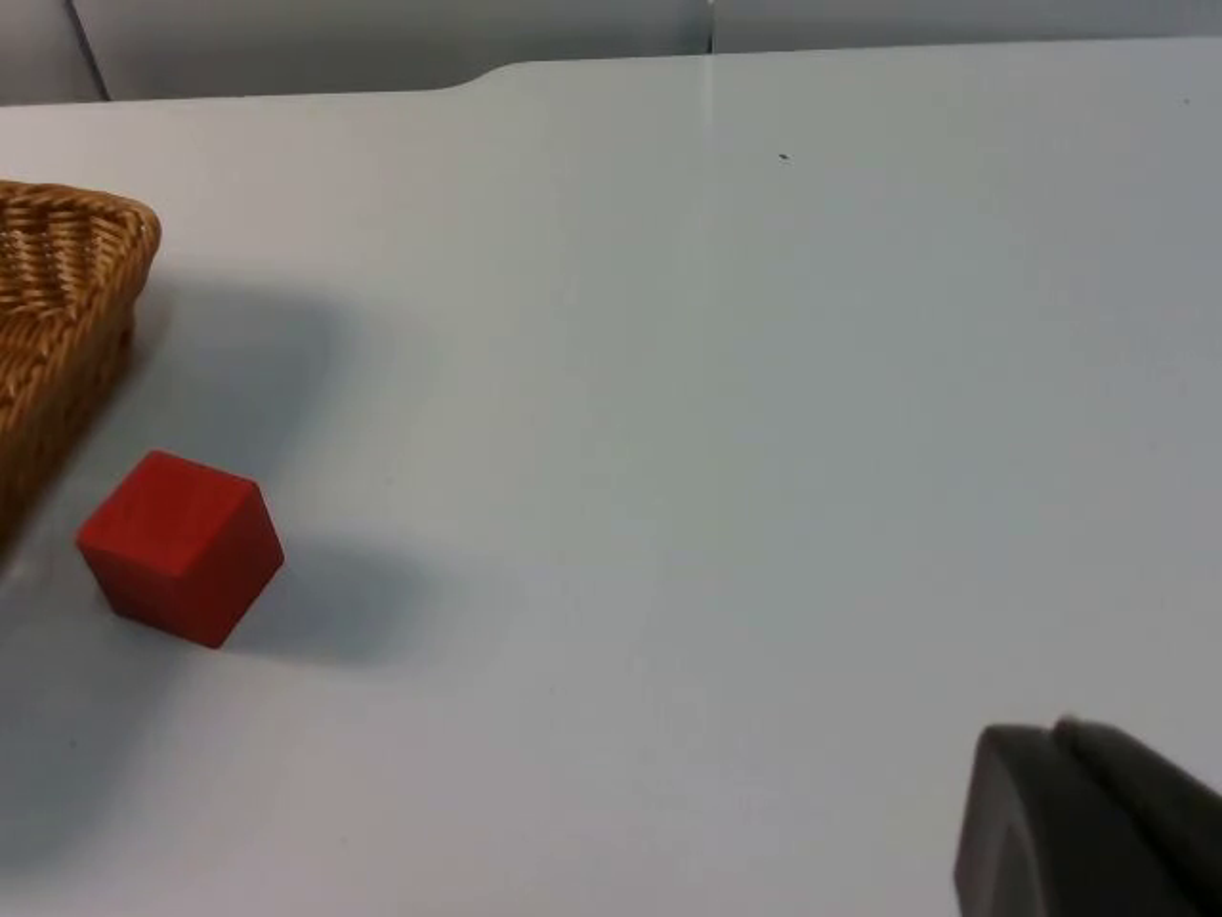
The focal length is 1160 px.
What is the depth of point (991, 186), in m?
0.65
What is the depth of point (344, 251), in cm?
63.3
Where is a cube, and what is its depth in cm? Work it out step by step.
Pixel: (182, 545)
Edge pixels: (114, 493), (255, 600)
Size in the image = √((255 − 114)² + (600 − 493)²) = 177 px
Real size ≈ 6.8 cm
Depth = focal length × real size ÷ size in the image = 1160 × 6.8 ÷ 177 = 44.6 cm
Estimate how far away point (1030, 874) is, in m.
0.10
